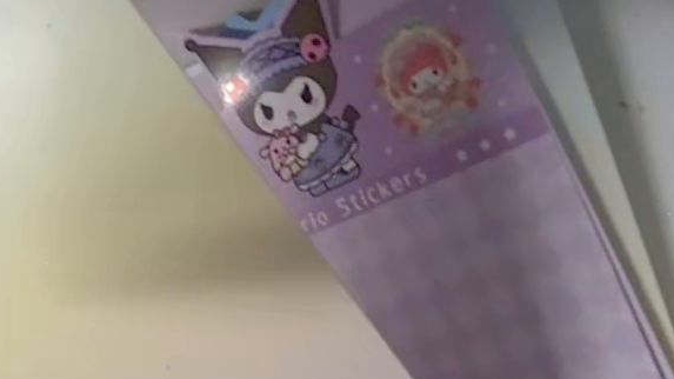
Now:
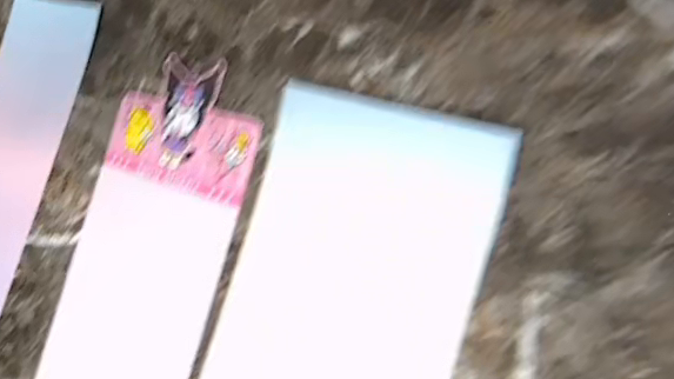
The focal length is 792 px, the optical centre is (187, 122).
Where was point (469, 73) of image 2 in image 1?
out of view
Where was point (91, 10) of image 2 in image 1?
out of view
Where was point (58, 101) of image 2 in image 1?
out of view
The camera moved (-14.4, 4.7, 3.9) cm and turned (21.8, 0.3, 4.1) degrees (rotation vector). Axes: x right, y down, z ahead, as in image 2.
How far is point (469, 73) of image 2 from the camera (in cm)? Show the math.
Match in image 1: out of view, so can't triangulate
Estimated depth ≈ 26.8 cm
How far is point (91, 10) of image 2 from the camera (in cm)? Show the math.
Match in image 1: out of view, so can't triangulate
Estimated depth ≈ 43.4 cm
